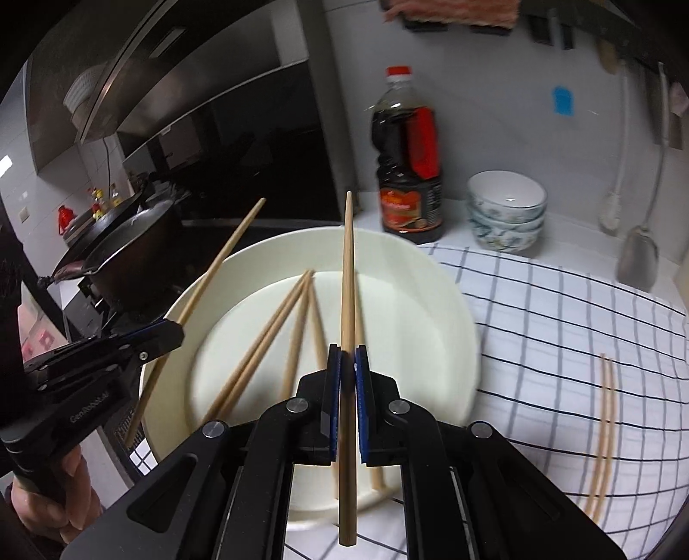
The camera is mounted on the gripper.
- distance point <365, 377> and point <280, 272>
[millimeters] Digits only.
= 252
- ok so point <538, 224> and point <234, 105>, which one is further away from the camera in this shot
= point <234, 105>
- Find the depth of point <280, 272>. [millimeters] Digits only.
= 324
- Between point <174, 326> and point <365, 377>, which is further from where the shot was taken?
= point <174, 326>
- Estimate the real-world distance between point <248, 155> and point <234, 105>. [millimeters] Digits only.
= 106
